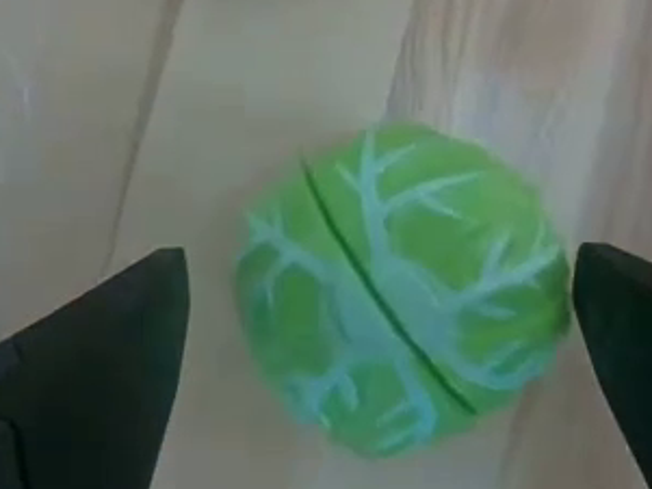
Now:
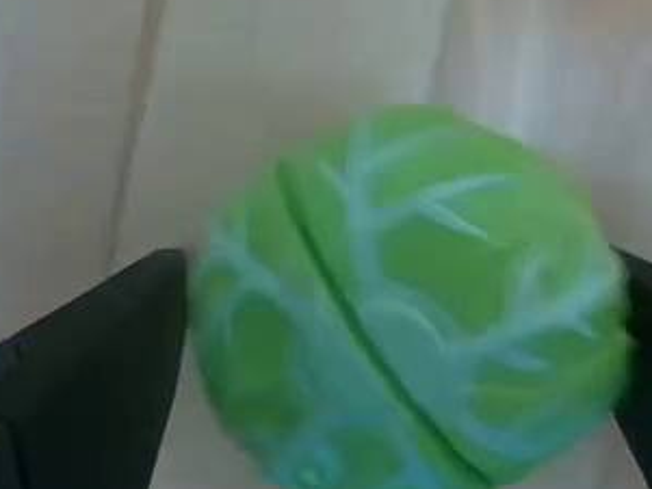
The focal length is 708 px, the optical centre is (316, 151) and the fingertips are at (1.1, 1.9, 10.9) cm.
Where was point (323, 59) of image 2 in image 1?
[300, 88]
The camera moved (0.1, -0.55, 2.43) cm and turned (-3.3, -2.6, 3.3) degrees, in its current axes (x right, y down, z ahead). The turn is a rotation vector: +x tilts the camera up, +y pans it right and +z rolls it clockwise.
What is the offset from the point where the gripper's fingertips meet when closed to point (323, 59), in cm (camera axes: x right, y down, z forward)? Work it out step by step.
In image 1: (300, 88)
Lens distortion: small
Without the rotation = (300, 88) rotated by (3.3, 2.6, -3.3) degrees = (327, 47)
Shift in y = 47 - 59 = -12 px
Pixels from centre = 47 - 151 = -104 px
Depth = (focal length × move down - pixels from centre × move ahead) / shift = (708 × (-0.55) - (-104) × 2.43) / (-12) = (-389.4 - (-252.72)) / (-12) = -136.68 / (-12) = 11.4 cm
Right of the camera = (x - centre x) × depth / focal length = (323 - 316) × 11.4 / 708 = 0.1 cm
Down from the camera = (y - centre y) × depth / focal length = (59 - 151) × 11.4 / 708 = -1.5 cm
From the fingertips = (right, down, depth) - fingertips = (0.1, -1.5, 11.4) - (1.1, 1.9, 10.9) = (-1.0, -3.4, 0.5) cm
Between the fingers? no
